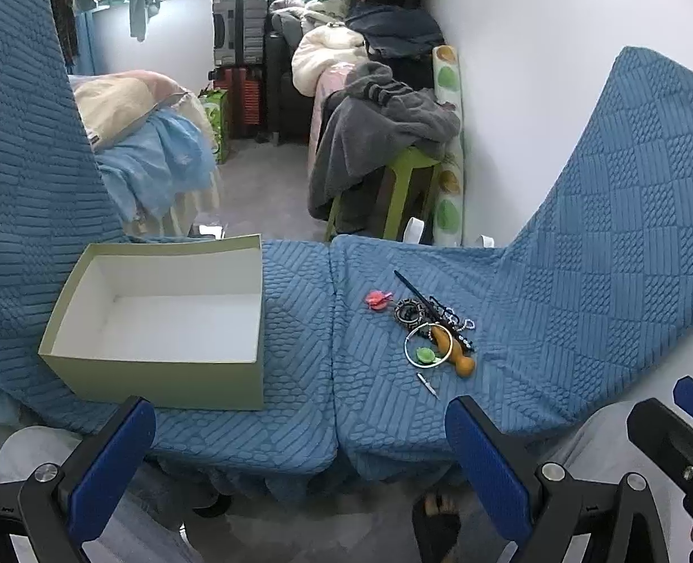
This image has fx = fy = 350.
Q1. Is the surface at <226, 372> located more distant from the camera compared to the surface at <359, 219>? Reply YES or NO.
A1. NO.

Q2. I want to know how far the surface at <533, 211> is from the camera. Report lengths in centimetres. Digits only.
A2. 71.8

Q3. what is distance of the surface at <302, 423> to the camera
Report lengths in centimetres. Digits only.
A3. 36.3

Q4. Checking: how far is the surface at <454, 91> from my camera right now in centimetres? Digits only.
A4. 103.0

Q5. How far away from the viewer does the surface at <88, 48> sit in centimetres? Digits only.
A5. 147.1

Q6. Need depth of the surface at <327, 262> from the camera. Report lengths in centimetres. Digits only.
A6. 54.4

